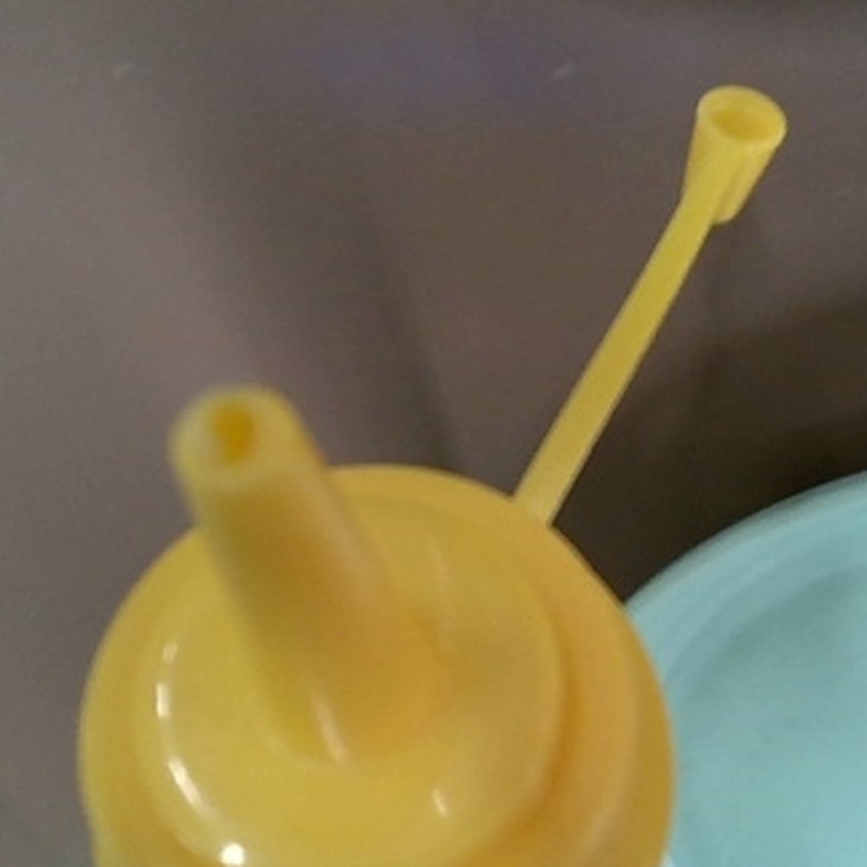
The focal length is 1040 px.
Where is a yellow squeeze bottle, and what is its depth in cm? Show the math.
Pixel: (375, 739)
Endpoints: (82, 786), (667, 738)
Span in pixels = √((667 - 82)² + (786 - 738)²) = 587 px
Real span ≈ 4.8 cm
Depth = focal length × real span / span in pixels = 1040 × 4.8 / 587 = 8.5 cm
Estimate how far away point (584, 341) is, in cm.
19.2
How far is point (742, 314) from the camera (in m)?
0.183
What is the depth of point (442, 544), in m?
0.086
